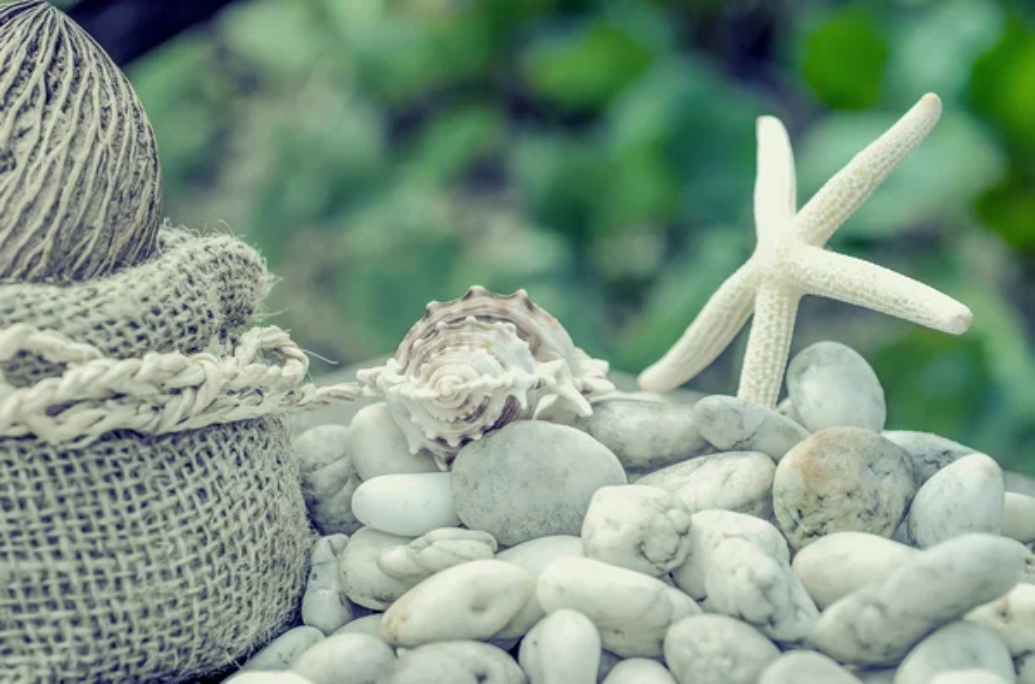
The actual distance between the conch shell at (x=483, y=373) and the starfish at (x=804, y=266) is close to 10 centimetres.
In actual size, the bigger of the starfish at (x=804, y=266) and the gray pebble at (x=530, y=479) is the starfish.
The overall length of the smooth stone at (x=920, y=598) works out to 4 centimetres.
